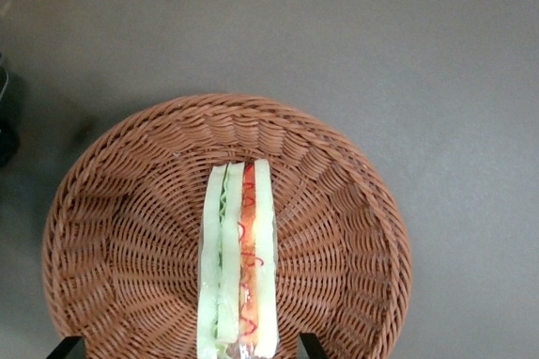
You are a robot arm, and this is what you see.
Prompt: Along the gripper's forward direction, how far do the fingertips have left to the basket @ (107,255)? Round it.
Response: About 17 cm.

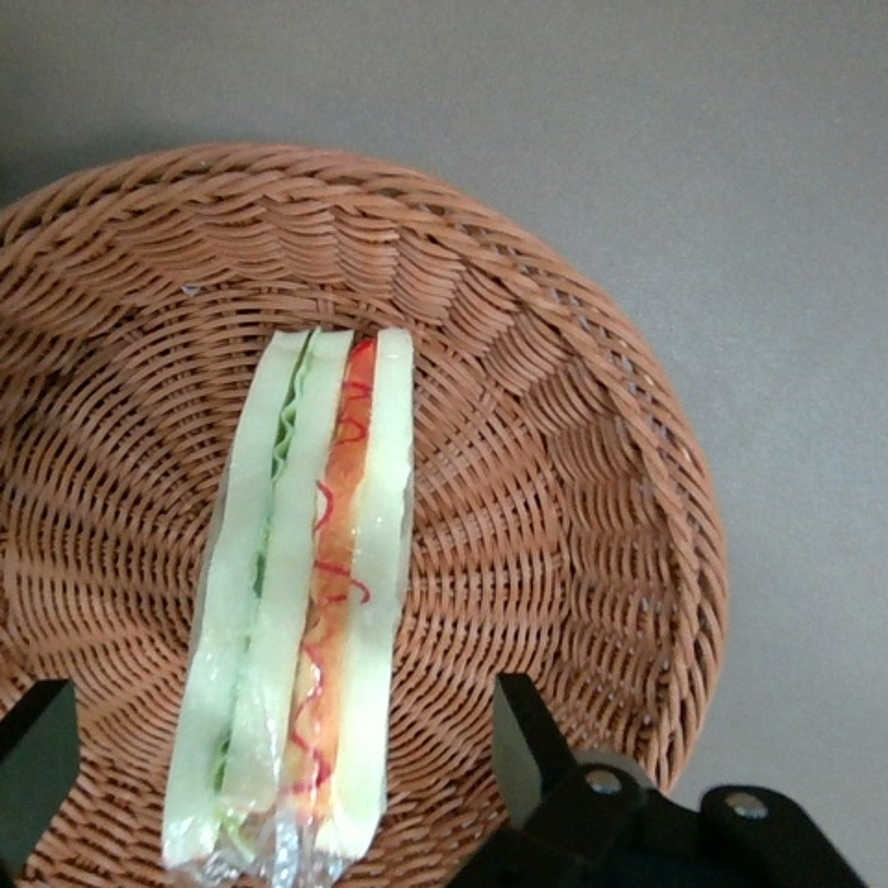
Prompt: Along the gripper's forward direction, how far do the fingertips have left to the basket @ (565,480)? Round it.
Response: About 10 cm.

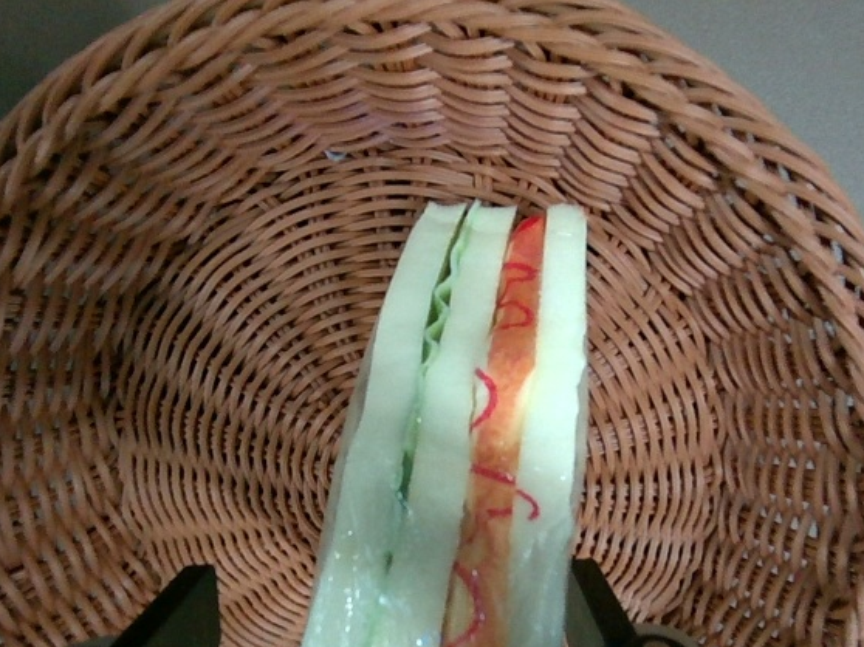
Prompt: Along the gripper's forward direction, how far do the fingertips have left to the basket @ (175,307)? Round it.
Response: About 5 cm.

